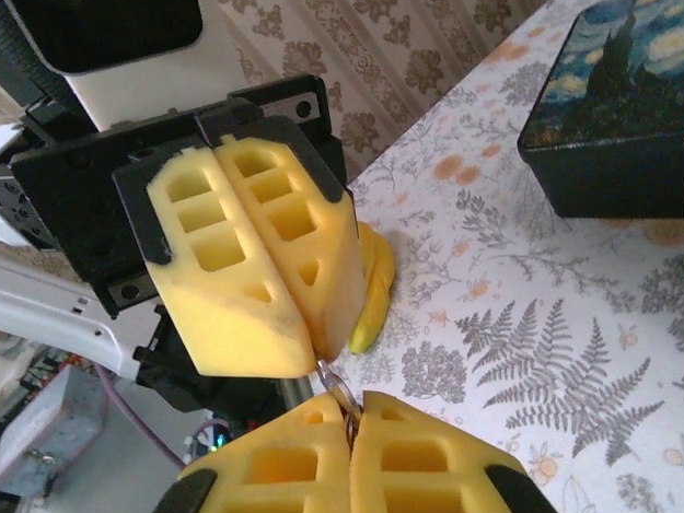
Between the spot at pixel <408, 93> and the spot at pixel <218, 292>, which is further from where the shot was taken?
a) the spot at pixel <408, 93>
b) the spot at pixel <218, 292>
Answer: a)
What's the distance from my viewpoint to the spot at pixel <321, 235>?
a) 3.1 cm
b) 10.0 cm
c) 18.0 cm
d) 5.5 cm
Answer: b)
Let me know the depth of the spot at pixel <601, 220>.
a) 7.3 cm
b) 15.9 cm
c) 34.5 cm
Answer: c)
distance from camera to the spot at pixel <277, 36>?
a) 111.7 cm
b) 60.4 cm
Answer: b)
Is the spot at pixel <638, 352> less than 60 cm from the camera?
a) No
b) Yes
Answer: b)
